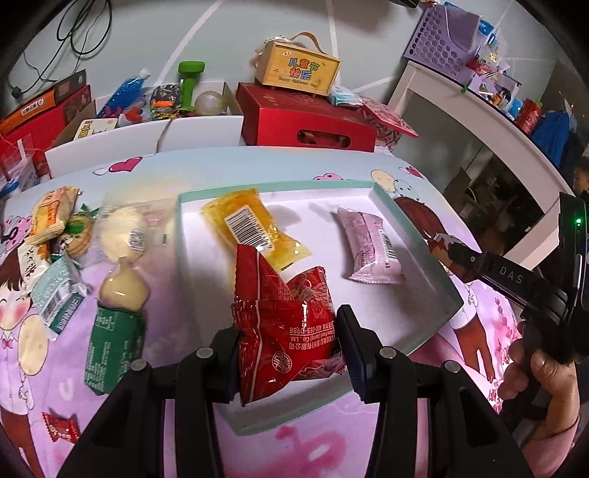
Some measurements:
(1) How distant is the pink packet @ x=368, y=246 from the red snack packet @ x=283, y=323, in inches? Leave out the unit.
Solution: 6.5
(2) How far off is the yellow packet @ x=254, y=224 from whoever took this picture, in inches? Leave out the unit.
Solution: 7.4
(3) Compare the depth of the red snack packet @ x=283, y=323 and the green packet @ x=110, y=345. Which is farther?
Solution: green packet
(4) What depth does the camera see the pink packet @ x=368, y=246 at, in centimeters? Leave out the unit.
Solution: 22.9
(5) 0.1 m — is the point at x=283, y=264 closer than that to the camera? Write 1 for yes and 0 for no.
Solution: 0
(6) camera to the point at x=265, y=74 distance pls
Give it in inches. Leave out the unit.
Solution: 17.5
